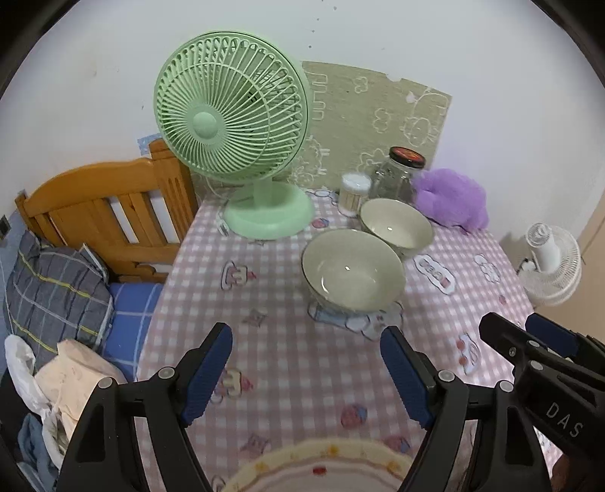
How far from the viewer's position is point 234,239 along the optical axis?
1.254 feet

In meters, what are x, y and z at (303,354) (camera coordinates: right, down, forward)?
(0.001, 0.127, 0.252)

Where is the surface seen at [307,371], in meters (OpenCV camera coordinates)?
(0.005, 0.142, 0.237)

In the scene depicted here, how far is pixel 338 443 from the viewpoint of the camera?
0.149 metres

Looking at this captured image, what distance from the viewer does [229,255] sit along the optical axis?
1.167 feet

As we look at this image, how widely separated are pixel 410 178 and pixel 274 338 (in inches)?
13.73

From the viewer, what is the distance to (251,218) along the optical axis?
39.3 cm

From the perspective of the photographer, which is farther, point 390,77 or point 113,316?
point 113,316

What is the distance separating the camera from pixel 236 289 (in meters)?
0.312

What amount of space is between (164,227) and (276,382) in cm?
54.4

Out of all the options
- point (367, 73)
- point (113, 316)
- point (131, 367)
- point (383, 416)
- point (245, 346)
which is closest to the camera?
point (383, 416)

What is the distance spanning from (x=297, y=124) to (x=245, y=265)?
213mm

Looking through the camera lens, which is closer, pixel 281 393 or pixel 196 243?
pixel 281 393

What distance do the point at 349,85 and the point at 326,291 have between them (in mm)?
370

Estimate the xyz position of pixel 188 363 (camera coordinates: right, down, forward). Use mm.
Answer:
(-44, 44, 74)

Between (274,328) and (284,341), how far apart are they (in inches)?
0.85

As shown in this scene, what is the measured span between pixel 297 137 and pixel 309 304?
20.9cm

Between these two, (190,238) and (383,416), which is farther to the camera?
(190,238)

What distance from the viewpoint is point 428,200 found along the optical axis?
434mm

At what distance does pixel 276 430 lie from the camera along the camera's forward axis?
18.6 centimetres

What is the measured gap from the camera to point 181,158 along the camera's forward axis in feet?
0.894

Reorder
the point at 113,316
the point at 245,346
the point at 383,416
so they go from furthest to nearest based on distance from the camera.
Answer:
the point at 113,316 > the point at 245,346 > the point at 383,416

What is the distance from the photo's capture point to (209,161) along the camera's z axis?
0.258 meters
